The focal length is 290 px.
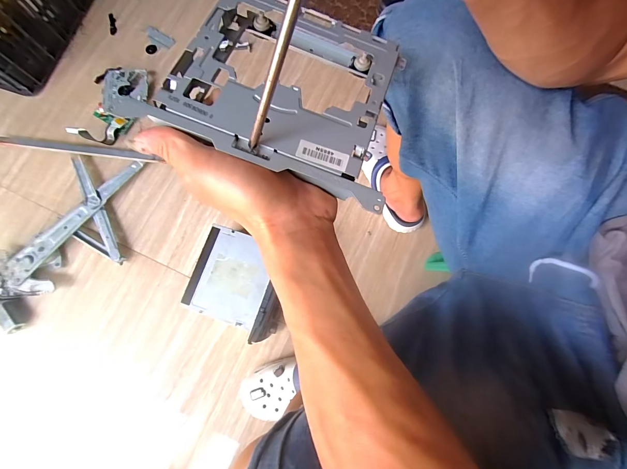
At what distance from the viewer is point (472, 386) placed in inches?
11.51

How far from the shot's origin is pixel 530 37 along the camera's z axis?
17.8 cm

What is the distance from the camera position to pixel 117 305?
2.323ft

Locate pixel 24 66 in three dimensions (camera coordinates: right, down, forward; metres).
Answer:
(-0.742, -0.432, 0.744)

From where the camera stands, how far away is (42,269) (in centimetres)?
69.4

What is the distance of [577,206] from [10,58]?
1.161m

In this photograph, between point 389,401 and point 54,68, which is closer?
point 389,401

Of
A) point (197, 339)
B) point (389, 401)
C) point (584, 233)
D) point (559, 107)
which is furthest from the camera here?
point (197, 339)

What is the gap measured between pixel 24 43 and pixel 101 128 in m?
0.257

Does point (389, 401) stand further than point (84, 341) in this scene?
No

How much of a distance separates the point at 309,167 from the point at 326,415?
149 mm

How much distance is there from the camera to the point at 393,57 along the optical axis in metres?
0.220

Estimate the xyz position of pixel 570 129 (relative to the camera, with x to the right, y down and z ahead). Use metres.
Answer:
(0.234, -0.095, 0.264)

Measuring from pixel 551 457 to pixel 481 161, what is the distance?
10.82 inches

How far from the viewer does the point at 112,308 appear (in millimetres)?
709

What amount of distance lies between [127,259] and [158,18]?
69.0cm

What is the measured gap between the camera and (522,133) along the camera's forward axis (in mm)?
273

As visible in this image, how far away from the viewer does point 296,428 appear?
21.4cm

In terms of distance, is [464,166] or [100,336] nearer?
[464,166]

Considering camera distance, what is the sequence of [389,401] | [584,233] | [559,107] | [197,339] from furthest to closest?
[197,339], [584,233], [559,107], [389,401]

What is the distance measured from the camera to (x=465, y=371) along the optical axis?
1.000 feet

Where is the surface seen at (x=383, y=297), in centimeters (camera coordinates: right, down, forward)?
(16.5, 15.0, 68.6)

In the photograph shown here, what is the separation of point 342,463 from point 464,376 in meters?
0.199
